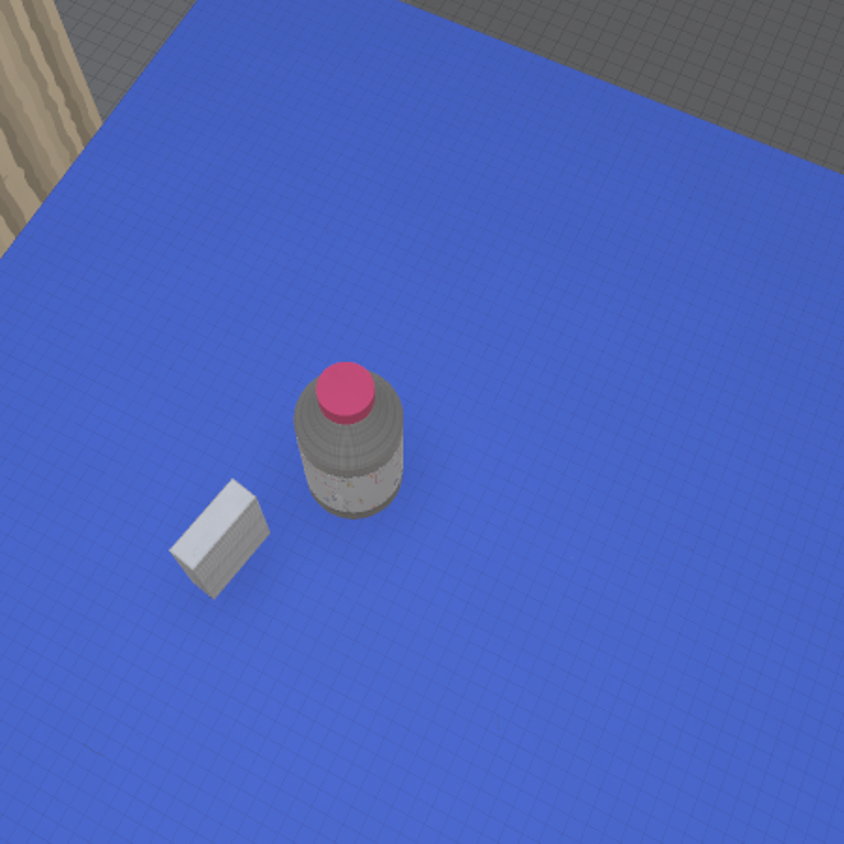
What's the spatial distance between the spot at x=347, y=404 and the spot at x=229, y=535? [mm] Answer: about 109 millimeters
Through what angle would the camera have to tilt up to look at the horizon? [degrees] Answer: about 69 deg
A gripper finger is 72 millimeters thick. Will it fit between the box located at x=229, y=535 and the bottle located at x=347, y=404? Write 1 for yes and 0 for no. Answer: 0
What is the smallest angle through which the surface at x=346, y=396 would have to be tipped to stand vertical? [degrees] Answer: about 90 deg
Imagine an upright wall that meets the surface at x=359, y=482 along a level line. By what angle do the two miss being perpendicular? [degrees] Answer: about 90 deg
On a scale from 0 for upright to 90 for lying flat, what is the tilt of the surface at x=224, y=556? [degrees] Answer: about 0 deg
